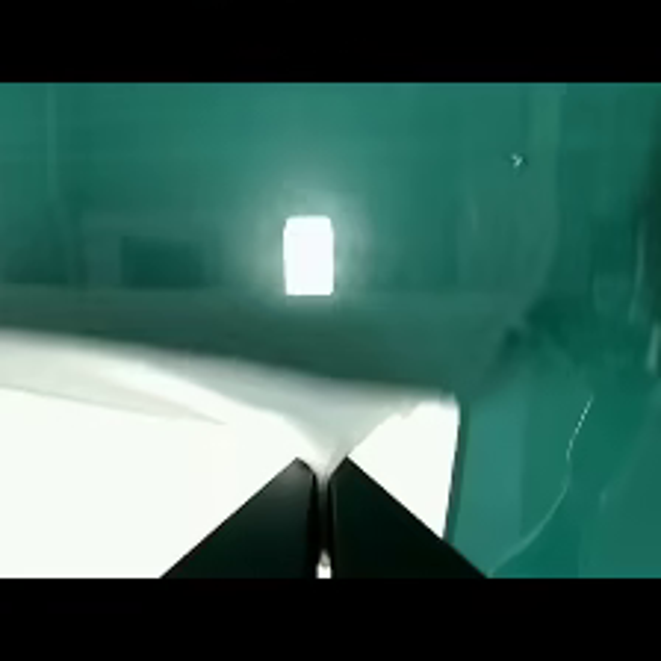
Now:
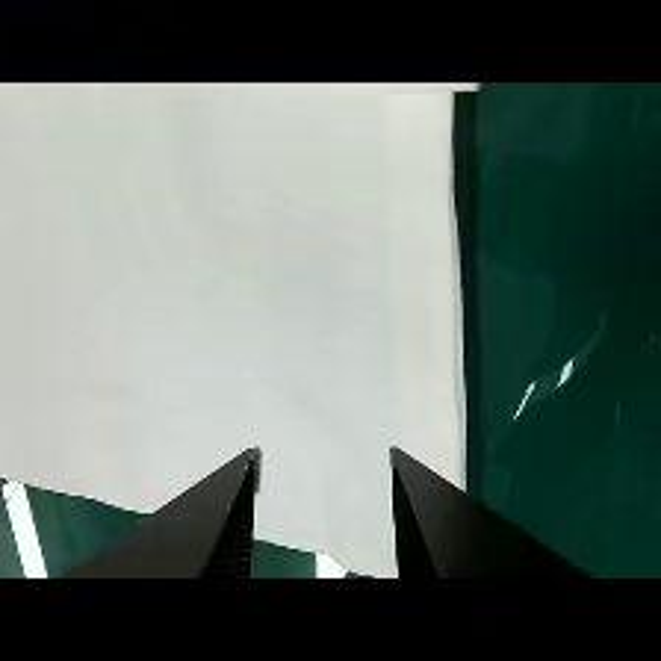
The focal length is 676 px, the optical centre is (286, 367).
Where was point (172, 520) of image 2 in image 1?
on the gripper
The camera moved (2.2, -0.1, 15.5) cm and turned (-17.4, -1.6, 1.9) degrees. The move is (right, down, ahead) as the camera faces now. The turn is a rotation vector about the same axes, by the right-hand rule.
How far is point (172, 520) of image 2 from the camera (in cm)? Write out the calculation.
Same point in image 1: it moves with the camera, so can't triangulate
Depth by eye ≈ 12.4 cm
